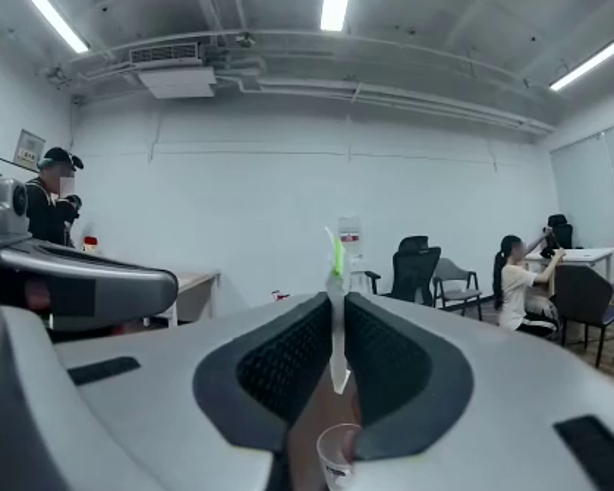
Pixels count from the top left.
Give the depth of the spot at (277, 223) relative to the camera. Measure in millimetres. 2940 mm
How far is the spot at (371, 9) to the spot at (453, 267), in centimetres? 376.0 cm
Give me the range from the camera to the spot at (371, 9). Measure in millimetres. 1831 mm
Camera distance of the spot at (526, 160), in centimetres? 290.9 cm
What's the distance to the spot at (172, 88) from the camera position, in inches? 96.3 in
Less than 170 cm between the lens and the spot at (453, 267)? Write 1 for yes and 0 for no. 0
